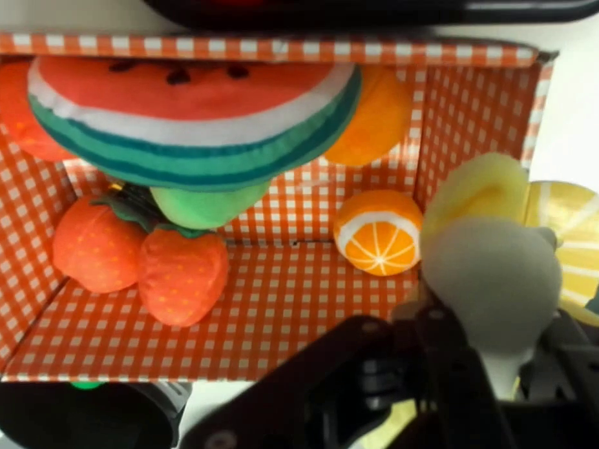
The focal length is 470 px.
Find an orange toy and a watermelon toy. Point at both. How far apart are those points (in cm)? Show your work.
Orange toy: pixel (378, 236), depth ~ 27.3 cm
Watermelon toy: pixel (192, 129), depth ~ 17.5 cm
Gap in the image plane ~ 8.2 cm
Depth gap = 27.3 - 17.5 = 9.8 cm
Distance = sqrt(gap in the image plane**2 + depth gap**2) = sqrt(8.2**2 + 9.8**2) = 12.8 cm
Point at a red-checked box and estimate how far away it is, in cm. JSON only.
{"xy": [315, 291], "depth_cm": 30.0}
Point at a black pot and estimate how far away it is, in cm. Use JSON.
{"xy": [82, 420], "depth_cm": 34.0}
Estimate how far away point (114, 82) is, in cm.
17.6
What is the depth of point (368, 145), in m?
0.240
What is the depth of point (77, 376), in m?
0.258
